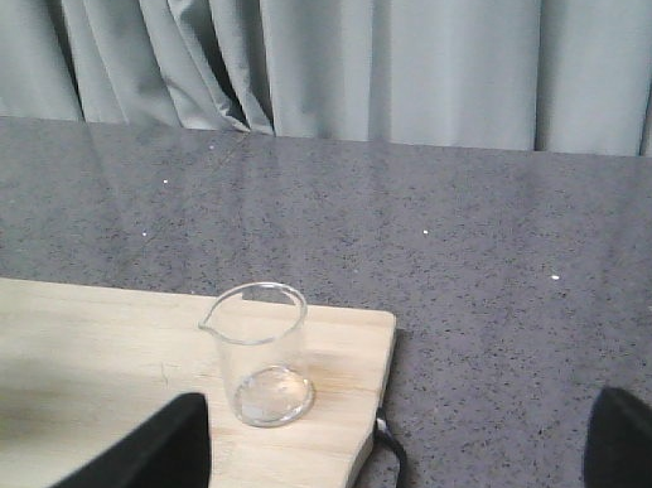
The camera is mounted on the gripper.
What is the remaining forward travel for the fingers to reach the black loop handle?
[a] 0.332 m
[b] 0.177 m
b
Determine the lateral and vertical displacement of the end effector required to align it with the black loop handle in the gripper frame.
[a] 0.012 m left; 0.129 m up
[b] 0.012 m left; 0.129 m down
b
